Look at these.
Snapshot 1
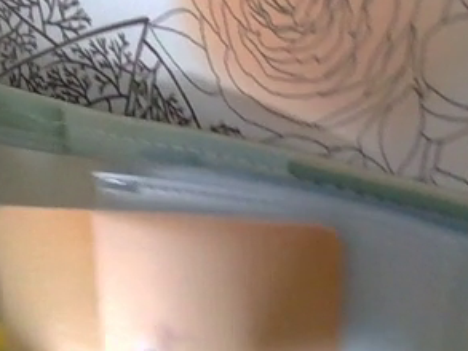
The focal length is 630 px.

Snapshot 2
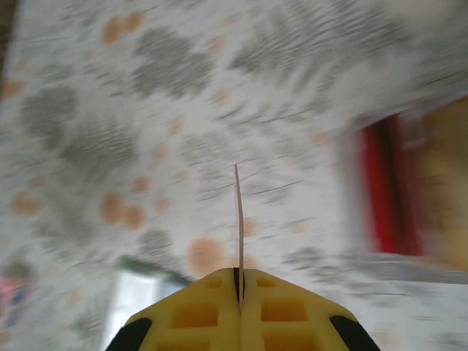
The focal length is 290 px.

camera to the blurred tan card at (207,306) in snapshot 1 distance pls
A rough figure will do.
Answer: The blurred tan card at (207,306) in snapshot 1 sits about 9 cm away.
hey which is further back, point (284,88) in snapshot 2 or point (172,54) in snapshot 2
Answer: The more distant is point (172,54) in snapshot 2.
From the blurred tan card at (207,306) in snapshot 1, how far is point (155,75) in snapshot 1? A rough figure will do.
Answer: Close to 4 cm.
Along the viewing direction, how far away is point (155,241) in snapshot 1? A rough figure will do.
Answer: It's roughly 10 cm from the lens.
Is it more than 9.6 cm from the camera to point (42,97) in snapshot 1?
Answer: yes
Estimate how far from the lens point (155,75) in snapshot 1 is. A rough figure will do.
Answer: Maybe 10 cm.
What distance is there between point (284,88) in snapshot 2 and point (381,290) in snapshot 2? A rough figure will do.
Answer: Just about 18 cm.
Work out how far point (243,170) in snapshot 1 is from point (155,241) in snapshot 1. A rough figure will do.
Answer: Just about 2 cm.
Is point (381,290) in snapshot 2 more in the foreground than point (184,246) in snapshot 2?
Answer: yes
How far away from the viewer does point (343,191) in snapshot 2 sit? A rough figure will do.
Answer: 23 cm, roughly.
